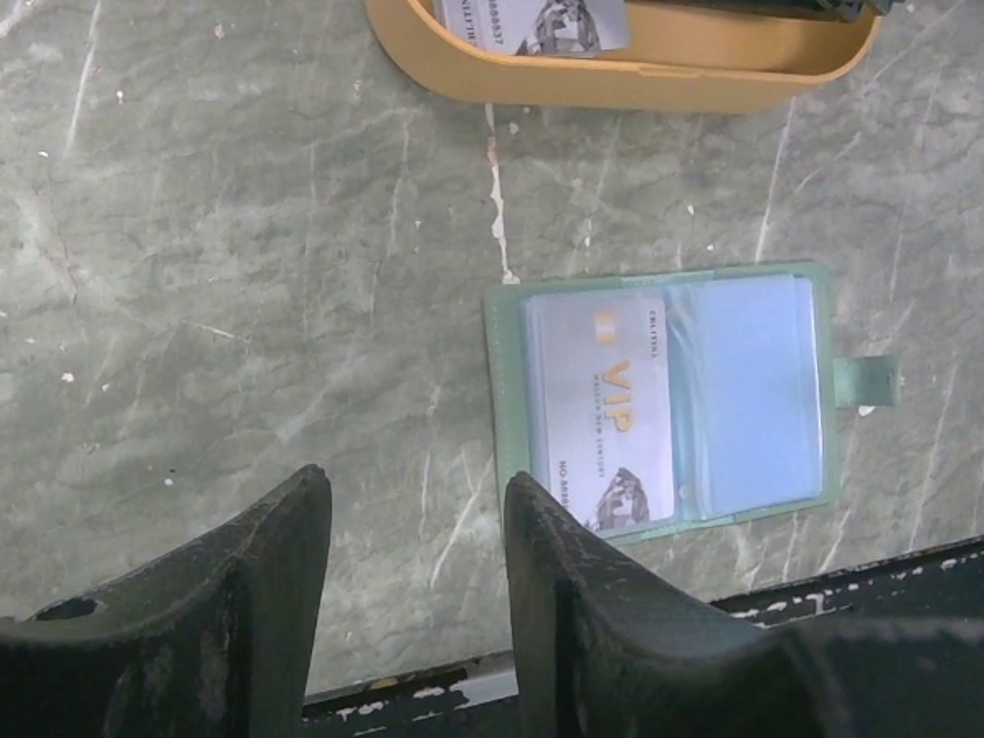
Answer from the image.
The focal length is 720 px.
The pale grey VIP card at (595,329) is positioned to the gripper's right.
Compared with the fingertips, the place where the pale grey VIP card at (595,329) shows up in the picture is higher.
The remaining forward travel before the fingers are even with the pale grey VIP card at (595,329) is 10.6 cm.
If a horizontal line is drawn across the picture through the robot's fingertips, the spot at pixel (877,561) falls below it.
